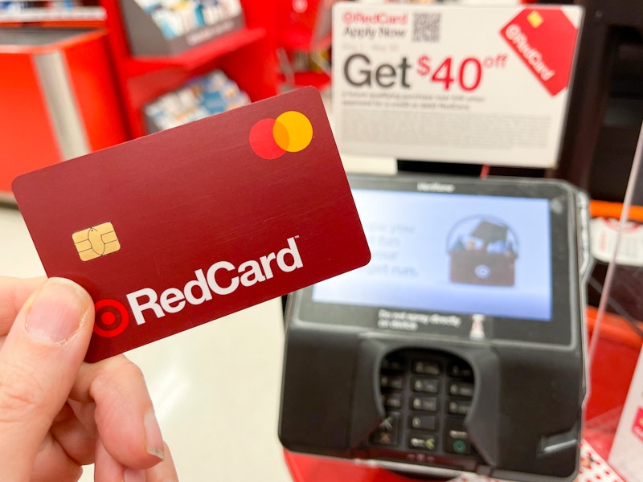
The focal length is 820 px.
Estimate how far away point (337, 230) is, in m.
0.23
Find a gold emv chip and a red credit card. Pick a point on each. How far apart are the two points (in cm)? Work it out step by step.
Gold emv chip: pixel (96, 241), depth ≈ 22.4 cm
Red credit card: pixel (196, 220), depth ≈ 22.4 cm
Gap in the image plane ≈ 2.8 cm
Depth gap = 22.4 - 22.4 = 0.0 cm
Distance = √(gap in the image plane² + depth gap²) = √(2.8² + 0.0²) = 2.8 cm
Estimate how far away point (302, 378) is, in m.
0.27
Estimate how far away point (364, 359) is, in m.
0.27
